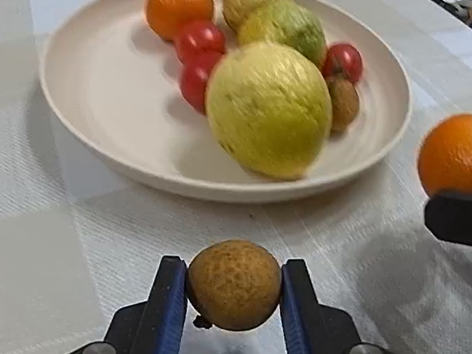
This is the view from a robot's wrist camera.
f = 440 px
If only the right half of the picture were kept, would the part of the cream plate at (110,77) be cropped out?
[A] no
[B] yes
[B] yes
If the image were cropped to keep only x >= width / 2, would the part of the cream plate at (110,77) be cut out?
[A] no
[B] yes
[B] yes
